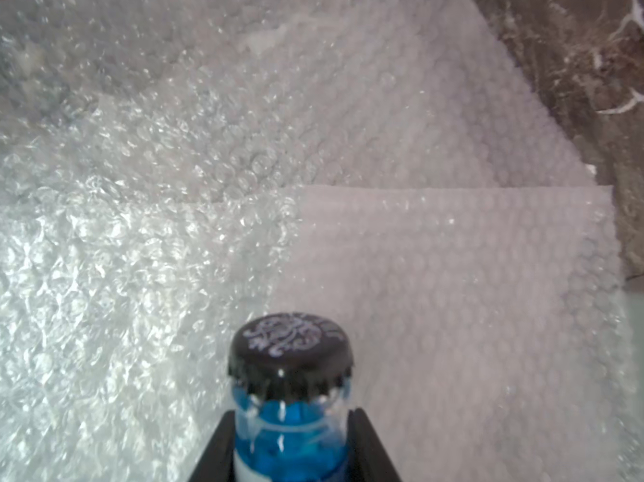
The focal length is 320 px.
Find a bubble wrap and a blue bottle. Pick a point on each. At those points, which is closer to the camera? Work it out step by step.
Bubble wrap: at (73, 210), depth: about 14.4 cm
Blue bottle: at (291, 358), depth: about 6.9 cm
Depths: 6.9 < 14.4
Answer: blue bottle
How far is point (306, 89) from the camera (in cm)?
17.8
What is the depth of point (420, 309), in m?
0.181
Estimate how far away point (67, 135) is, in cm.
14.7
